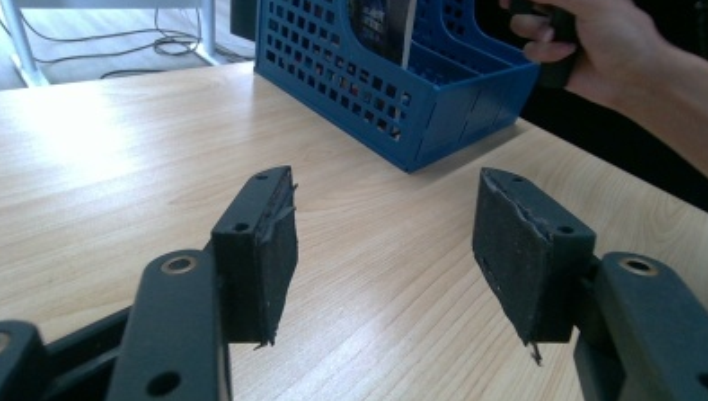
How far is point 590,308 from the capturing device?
7.2 centimetres

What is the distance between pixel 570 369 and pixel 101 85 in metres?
0.469

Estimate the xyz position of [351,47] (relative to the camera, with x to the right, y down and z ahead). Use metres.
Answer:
(-0.002, -0.148, 0.377)

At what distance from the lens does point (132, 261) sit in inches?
9.33

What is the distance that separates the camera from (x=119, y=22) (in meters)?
2.038

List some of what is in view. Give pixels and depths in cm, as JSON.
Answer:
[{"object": "rack", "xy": [430, 105], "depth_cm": 33.8}]

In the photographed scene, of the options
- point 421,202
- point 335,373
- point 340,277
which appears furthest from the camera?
point 421,202

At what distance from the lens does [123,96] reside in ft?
1.255

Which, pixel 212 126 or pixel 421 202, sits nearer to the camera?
pixel 421 202

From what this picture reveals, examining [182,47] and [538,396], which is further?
[182,47]

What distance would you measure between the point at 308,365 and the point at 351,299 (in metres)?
0.053

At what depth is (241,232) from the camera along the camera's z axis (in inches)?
2.96

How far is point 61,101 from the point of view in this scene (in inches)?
13.94

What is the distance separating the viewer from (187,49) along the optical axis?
196.7cm

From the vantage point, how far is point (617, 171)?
1.580 feet

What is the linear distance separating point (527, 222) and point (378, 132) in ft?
1.034

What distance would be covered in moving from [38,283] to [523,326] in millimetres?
247

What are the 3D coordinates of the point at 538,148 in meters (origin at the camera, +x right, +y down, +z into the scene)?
(0.233, -0.066, 0.488)
